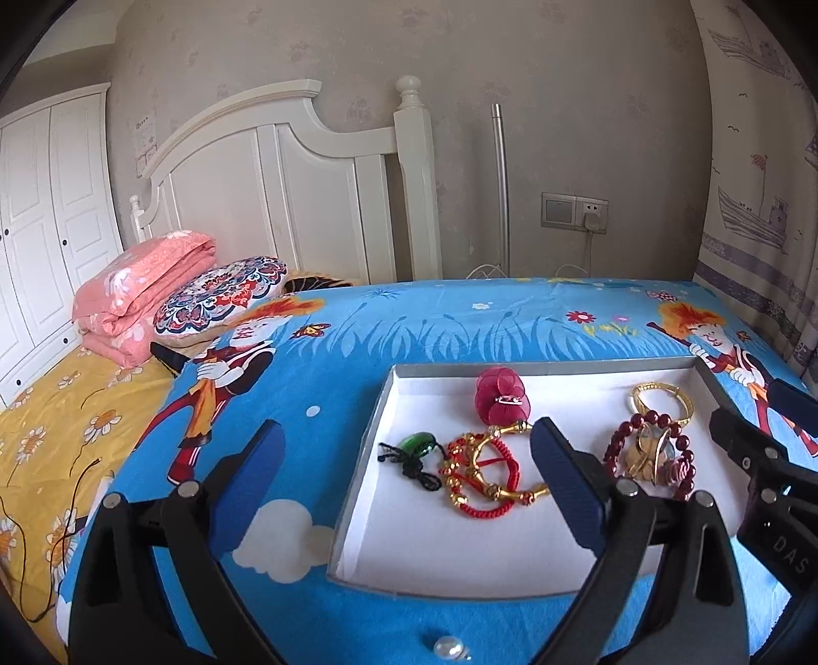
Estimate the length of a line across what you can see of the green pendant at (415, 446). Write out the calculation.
True size ≈ 2.3 cm
Endpoints: (405, 452), (434, 436)
Size in pixels = √((434 - 405)² + (452 - 436)²) = 33 px
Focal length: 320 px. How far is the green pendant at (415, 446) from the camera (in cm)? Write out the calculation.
Depth = focal length · true size / size in pixels = 320 · 2.3 / 33 = 22.3 cm
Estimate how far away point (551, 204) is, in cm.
67.3
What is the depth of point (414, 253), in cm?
78.5
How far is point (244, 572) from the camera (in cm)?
13.3
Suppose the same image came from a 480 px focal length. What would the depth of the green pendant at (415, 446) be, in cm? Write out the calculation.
Depth = focal length · true size / size in pixels = 480 · 2.3 / 33 = 33.5 cm
